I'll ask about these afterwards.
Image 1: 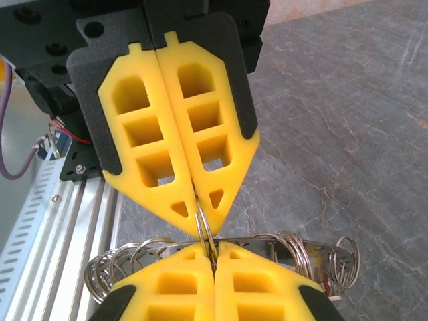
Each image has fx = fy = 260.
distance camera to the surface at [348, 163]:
0.309 m
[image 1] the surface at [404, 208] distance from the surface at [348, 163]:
0.074 m
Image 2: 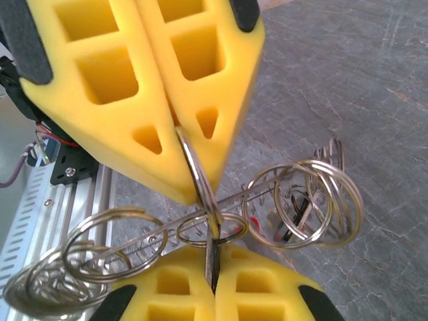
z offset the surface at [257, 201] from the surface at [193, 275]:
0.217 m
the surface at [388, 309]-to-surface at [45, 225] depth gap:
0.135 m
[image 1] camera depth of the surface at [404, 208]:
0.261 m
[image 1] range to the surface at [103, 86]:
0.079 m
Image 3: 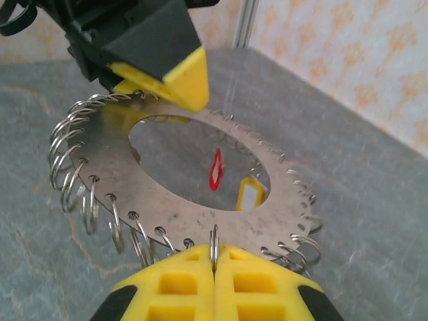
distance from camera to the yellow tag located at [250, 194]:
0.174 m
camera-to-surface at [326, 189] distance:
0.384 m
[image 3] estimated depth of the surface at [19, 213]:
0.278 m
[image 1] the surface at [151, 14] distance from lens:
0.080 m
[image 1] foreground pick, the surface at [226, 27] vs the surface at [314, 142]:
The surface at [226, 27]
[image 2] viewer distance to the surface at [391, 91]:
0.342 m
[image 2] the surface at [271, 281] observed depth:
0.070 m
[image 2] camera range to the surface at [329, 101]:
0.358 m
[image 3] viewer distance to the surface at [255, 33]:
0.806 m
